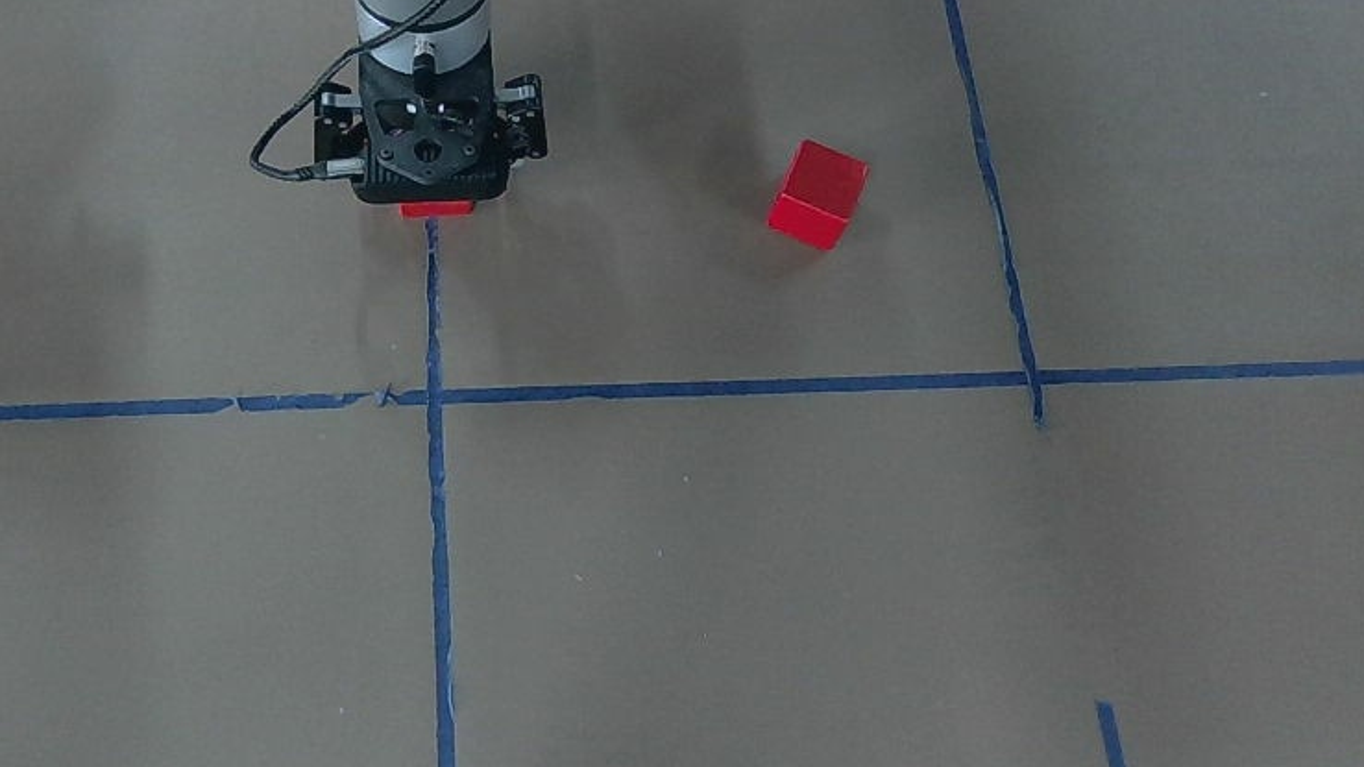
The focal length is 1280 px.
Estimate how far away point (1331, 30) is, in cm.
98.6
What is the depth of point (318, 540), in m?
0.796
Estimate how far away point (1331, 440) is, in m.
0.850
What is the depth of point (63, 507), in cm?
79.9
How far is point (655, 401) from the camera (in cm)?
84.0
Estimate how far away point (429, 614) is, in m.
0.779
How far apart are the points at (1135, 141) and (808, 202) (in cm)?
27.8
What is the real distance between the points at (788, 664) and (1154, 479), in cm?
27.8
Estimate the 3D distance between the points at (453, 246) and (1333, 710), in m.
0.620
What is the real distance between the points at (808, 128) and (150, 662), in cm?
57.0
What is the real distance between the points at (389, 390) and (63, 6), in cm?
38.5
